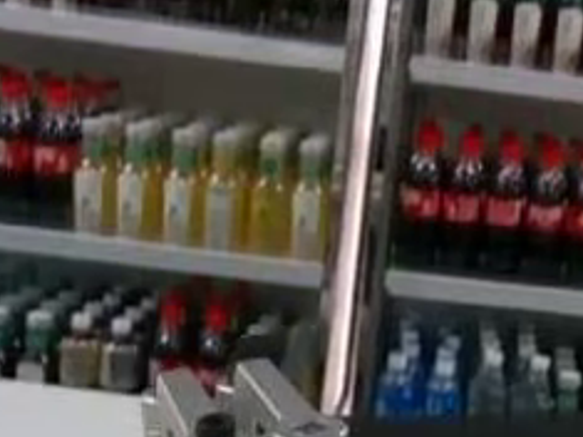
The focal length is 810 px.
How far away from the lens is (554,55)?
131.0 centimetres

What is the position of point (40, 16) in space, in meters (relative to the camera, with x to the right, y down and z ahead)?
(-0.389, -0.327, 1.435)

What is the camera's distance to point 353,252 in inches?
49.63

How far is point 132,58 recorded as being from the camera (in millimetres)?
1689

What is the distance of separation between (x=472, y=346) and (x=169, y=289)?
578 millimetres

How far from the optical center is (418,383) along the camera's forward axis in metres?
1.383

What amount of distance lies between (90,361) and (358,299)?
1.568ft

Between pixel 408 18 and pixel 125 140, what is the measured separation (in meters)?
0.524

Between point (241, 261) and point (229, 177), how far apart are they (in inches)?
5.72

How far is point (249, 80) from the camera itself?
165.9cm

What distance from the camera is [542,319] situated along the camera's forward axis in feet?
5.020

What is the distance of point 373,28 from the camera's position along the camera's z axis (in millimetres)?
1222

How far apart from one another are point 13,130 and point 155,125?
0.219 metres

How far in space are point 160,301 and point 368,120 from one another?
0.590 m

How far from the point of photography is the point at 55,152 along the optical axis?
145.7cm

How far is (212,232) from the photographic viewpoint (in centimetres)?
142.6

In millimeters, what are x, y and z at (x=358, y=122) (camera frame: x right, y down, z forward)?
(104, -143, 1229)

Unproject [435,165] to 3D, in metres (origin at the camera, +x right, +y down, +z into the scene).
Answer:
(0.241, -0.089, 1.340)
